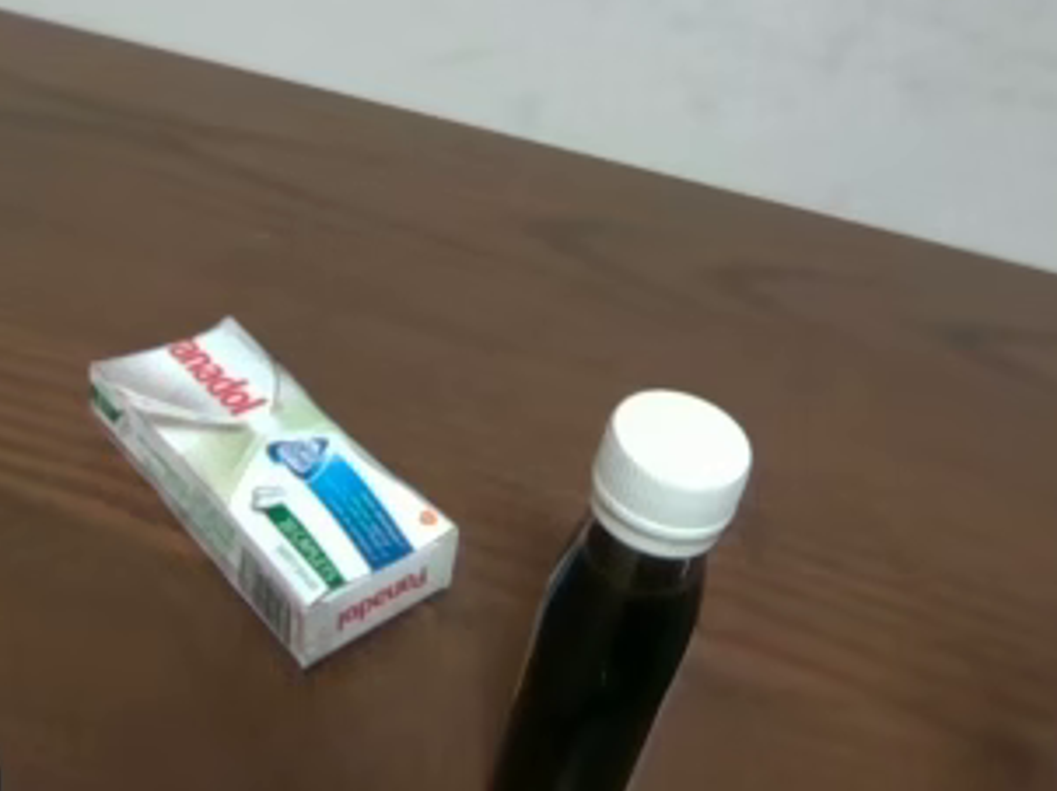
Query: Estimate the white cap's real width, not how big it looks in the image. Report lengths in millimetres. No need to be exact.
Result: 28 mm.
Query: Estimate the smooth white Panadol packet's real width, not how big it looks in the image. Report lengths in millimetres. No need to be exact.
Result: 49 mm.
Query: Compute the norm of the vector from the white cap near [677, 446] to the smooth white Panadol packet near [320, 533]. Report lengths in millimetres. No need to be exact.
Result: 114 mm.
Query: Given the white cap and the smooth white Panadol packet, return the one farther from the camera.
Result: The smooth white Panadol packet.
